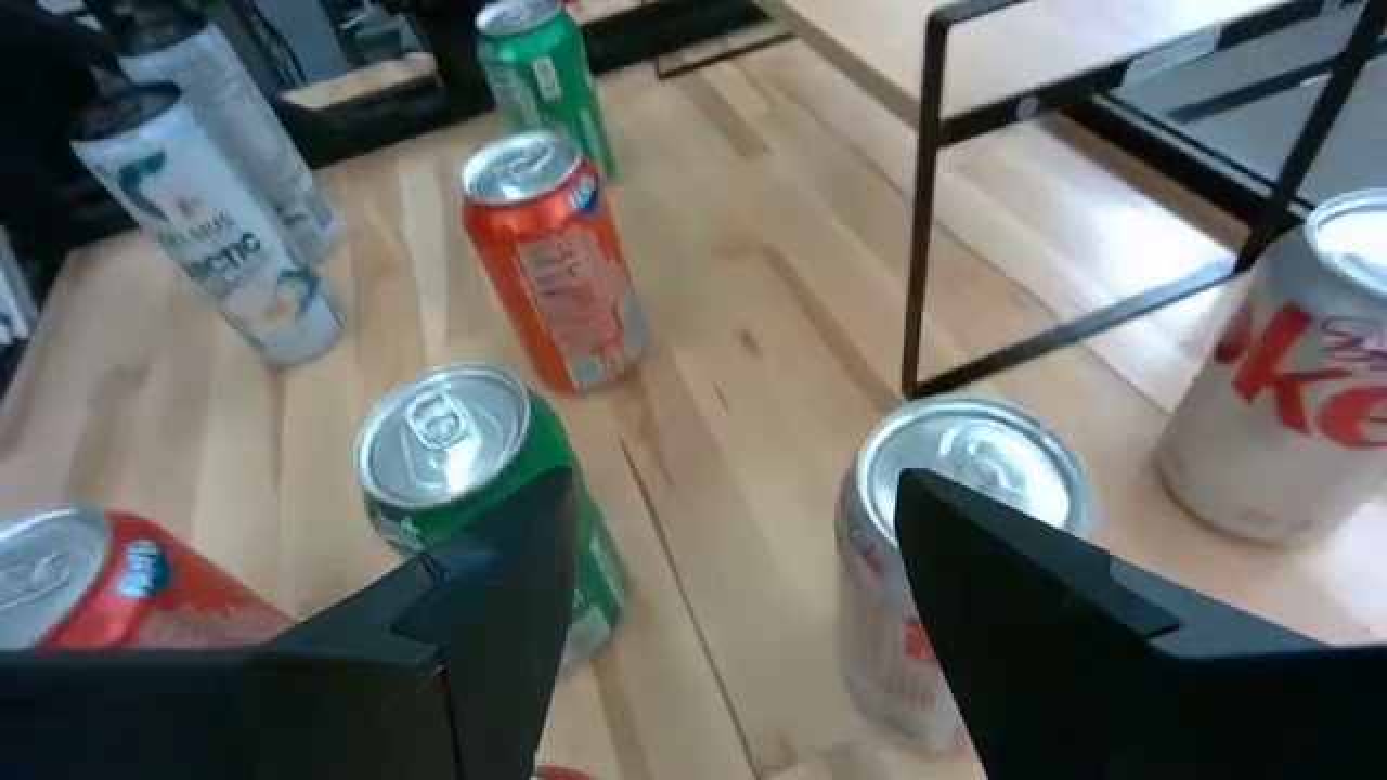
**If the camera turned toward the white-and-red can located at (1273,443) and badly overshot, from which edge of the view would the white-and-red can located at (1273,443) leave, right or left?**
Left.

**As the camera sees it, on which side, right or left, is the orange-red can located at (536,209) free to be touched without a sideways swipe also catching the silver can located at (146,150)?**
Right.

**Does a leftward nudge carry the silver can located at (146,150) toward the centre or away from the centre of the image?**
Away from the centre.

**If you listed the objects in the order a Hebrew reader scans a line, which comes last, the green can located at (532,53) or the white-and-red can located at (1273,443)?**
The green can.

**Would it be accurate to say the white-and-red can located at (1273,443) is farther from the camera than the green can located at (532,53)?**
No.

